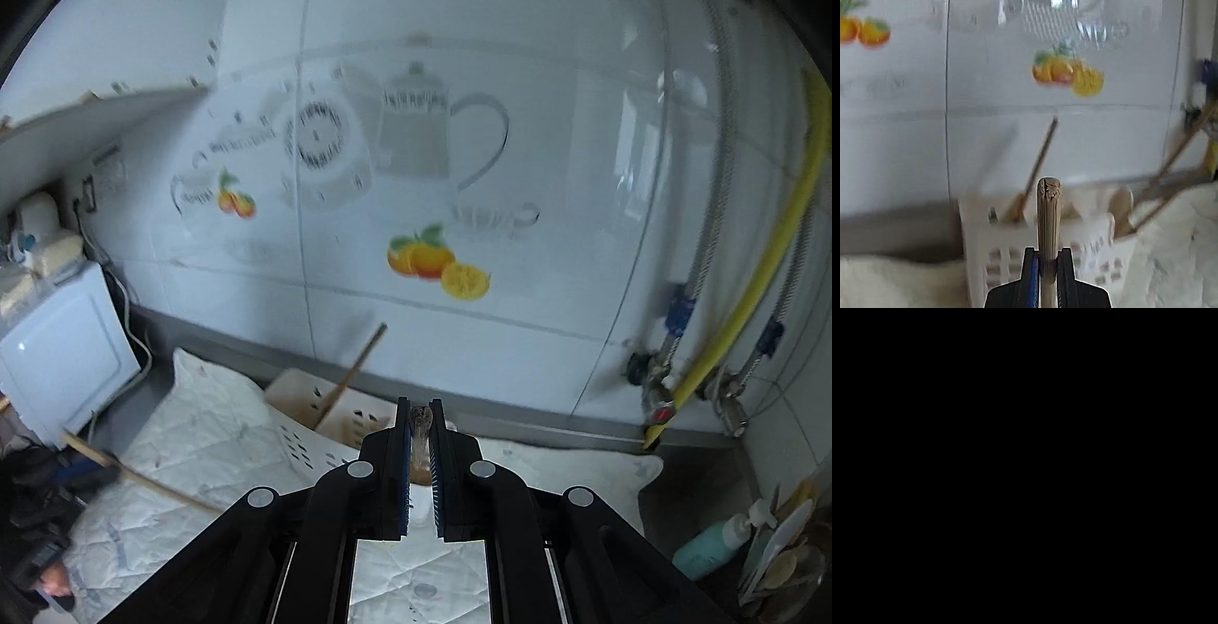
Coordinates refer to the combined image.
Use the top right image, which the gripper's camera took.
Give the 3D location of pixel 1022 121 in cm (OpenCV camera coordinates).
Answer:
(-0.8, -3.9, 40.1)

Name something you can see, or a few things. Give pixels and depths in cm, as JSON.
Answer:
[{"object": "white perforated basket", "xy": [993, 251], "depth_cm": 30.6}, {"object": "pale wooden utensil handle", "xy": [1047, 225], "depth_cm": 11.4}]

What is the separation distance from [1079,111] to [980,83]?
0.441ft

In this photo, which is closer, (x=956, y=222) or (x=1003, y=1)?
(x=1003, y=1)

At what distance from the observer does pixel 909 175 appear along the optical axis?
14.56 inches

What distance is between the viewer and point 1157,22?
0.424 metres

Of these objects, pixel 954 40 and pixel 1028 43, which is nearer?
pixel 954 40

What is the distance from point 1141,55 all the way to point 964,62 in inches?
9.51

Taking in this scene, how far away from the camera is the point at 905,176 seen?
369 mm

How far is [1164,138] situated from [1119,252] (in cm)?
22.7

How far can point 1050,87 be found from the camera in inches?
15.74

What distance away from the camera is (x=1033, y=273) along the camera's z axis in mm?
105

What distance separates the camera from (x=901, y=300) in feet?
1.188

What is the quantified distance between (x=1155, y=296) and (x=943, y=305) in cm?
27.7

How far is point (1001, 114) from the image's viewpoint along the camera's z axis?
0.389 m

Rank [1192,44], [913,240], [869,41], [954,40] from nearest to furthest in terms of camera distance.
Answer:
1. [869,41]
2. [954,40]
3. [913,240]
4. [1192,44]

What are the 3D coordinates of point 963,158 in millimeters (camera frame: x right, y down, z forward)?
(-77, 4, 389)

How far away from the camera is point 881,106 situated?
1.092 ft
